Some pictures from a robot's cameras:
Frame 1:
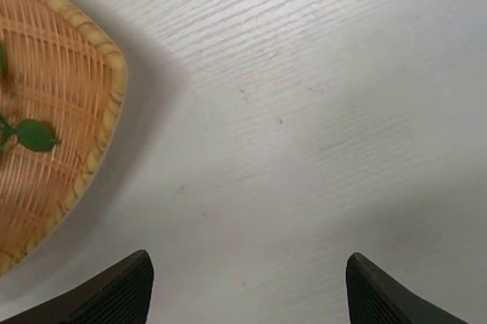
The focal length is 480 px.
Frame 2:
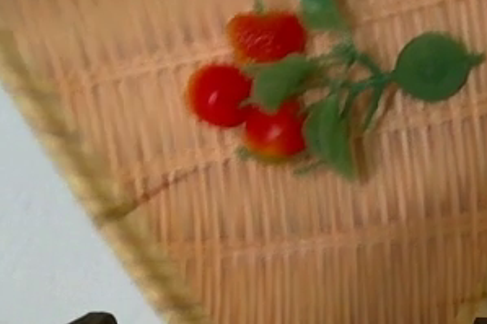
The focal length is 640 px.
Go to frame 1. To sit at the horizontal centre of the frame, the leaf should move right.
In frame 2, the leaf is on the right.
